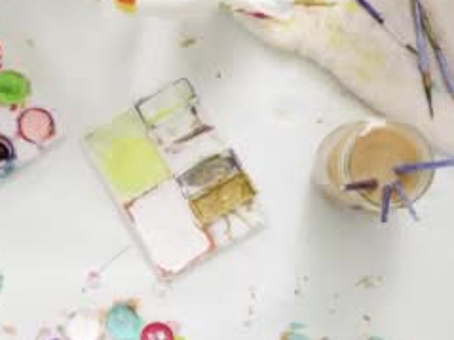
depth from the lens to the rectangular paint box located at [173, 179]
40.9 in.

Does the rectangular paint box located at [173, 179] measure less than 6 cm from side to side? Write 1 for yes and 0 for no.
0

